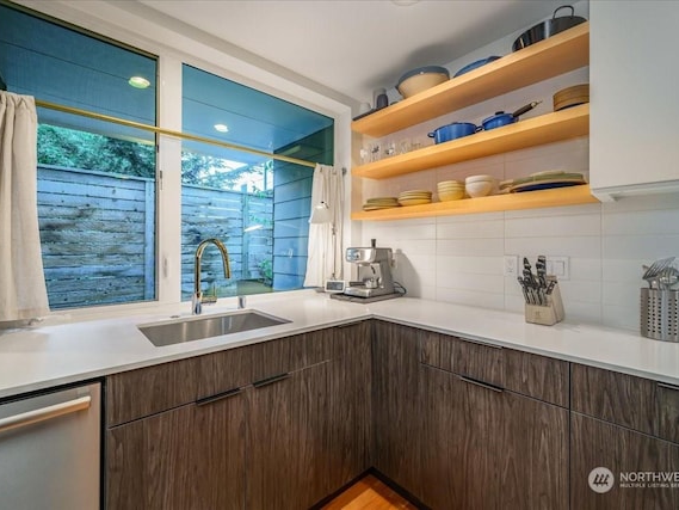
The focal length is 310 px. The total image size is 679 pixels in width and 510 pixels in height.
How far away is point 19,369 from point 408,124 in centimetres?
229

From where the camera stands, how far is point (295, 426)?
1.33 metres

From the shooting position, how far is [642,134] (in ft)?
3.52

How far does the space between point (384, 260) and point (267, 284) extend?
0.84 m

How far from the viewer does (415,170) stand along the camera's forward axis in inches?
84.6

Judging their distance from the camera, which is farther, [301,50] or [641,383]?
[301,50]

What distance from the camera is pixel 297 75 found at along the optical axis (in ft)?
6.81

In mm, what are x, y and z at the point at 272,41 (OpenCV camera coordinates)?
(-381, -1209, 1733)

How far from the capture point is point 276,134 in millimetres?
2163

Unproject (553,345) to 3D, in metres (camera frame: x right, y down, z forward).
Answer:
(0.76, 0.32, 1.12)

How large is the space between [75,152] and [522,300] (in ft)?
7.73

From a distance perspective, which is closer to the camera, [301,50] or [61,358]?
[61,358]

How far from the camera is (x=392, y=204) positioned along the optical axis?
6.83ft

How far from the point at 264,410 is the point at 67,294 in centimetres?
107

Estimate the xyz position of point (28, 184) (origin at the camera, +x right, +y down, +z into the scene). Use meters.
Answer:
(-1.24, -0.28, 1.19)

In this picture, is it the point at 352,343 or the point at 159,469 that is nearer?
the point at 159,469

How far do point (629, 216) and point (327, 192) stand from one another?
1719 mm

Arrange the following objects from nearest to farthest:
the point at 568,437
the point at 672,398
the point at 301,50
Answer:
the point at 672,398 < the point at 568,437 < the point at 301,50

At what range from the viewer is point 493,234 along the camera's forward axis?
1796mm

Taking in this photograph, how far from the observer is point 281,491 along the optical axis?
1284 mm

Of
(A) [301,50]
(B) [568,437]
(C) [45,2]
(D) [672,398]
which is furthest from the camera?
(A) [301,50]

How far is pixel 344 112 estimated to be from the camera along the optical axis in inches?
97.2

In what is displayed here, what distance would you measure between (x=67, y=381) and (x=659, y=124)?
6.47 ft
